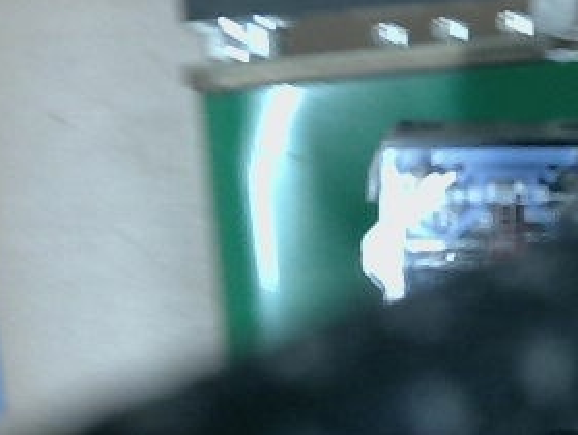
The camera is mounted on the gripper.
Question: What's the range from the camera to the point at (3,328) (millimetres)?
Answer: 310 mm

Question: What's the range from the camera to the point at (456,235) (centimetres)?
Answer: 15.8 cm

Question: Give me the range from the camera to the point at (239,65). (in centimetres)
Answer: 21.4 cm

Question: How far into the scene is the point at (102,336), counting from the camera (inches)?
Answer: 12.1 in

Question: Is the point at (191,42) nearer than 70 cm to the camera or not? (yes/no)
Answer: yes

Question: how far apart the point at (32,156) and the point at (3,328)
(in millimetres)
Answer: 54 mm

